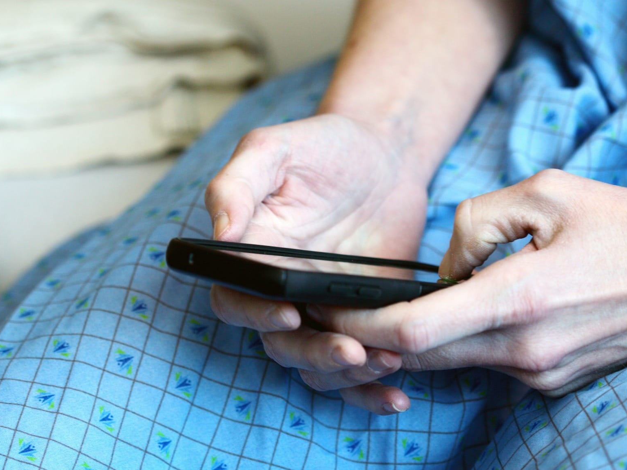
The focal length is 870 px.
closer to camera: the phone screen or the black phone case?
black phone case
